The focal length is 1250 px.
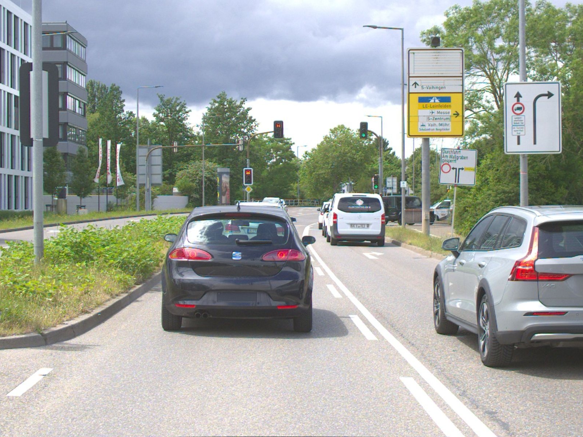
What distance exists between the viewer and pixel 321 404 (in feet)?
31.0

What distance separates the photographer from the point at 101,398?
9.52 meters

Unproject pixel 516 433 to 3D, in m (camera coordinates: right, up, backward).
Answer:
(1.51, -1.43, -8.40)

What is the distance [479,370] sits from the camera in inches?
449

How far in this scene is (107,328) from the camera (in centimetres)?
1446

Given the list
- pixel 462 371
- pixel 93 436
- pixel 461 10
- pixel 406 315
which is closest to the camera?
pixel 93 436

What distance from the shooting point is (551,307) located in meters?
10.4

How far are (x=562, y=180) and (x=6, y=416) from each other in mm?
59662

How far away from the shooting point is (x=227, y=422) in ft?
28.2

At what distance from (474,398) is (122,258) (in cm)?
1120

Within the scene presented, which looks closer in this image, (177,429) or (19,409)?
(177,429)

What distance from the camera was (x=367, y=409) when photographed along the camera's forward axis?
9.20m

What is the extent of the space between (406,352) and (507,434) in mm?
4464

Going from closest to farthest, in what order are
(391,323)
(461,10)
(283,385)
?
(283,385), (391,323), (461,10)

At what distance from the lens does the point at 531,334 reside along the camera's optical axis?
34.5 feet

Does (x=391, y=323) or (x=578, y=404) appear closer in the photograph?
(x=578, y=404)

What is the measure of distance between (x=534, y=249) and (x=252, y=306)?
356cm

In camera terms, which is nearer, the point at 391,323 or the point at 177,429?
the point at 177,429

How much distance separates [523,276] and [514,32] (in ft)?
186

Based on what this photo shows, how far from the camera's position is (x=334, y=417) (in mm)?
8818

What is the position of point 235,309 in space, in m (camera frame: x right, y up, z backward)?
(-0.59, -0.97, -13.33)

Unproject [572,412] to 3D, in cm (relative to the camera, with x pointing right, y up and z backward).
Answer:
(205, -141, -917)

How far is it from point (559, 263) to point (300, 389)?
242 centimetres
